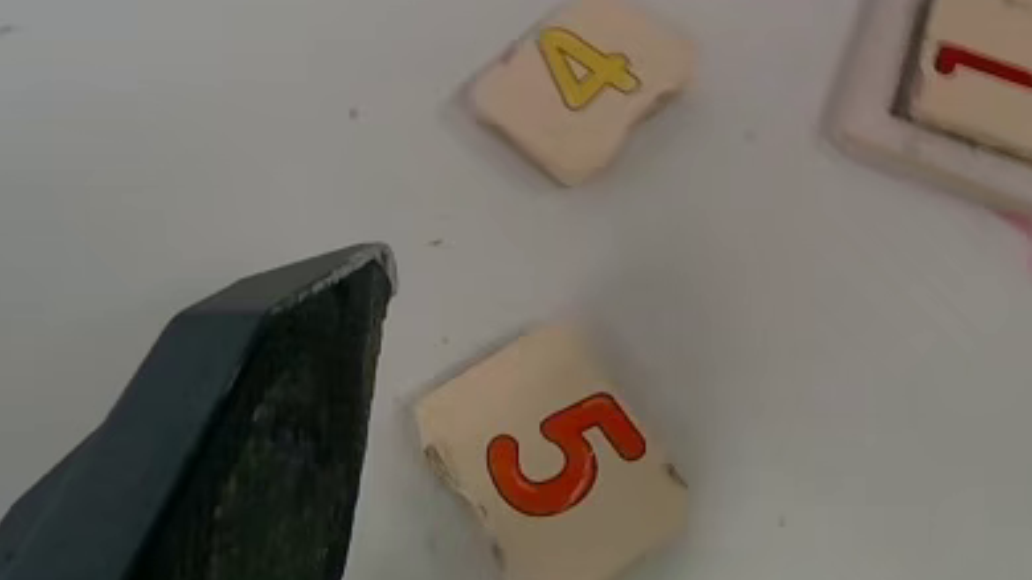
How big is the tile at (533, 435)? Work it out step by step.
Physical size ~ 3.6 cm
Opposite edges: (485, 357), (620, 573)
Size in the image = sqrt((620 - 485)**2 + (573 - 357)**2) = 255 px
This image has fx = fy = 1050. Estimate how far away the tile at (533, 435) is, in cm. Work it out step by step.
Depth = focal length * physical size / size in the image = 1050 * 3.6 / 255 = 14.8 cm
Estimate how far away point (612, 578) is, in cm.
13.7
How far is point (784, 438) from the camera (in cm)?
15.4
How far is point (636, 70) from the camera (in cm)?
18.9
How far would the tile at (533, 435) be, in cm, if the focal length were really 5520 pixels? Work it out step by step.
Depth = focal length * physical size / size in the image = 5520 * 3.6 / 255 = 77.9 cm
